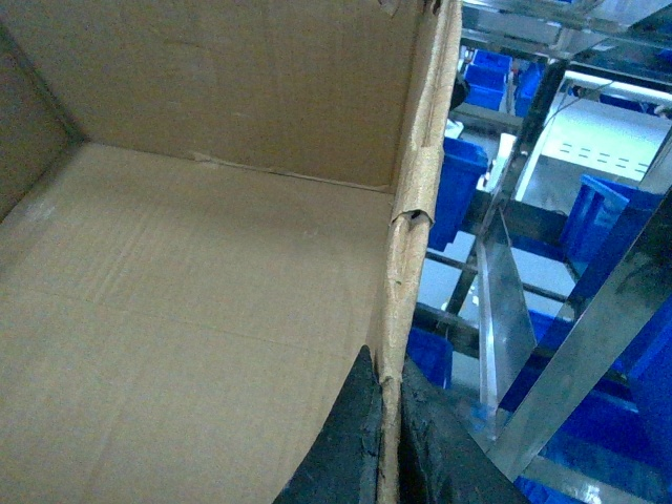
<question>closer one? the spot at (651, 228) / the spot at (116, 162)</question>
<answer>the spot at (651, 228)</answer>
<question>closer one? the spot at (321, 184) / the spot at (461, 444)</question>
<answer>the spot at (461, 444)</answer>
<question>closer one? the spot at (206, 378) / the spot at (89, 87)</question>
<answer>the spot at (206, 378)</answer>
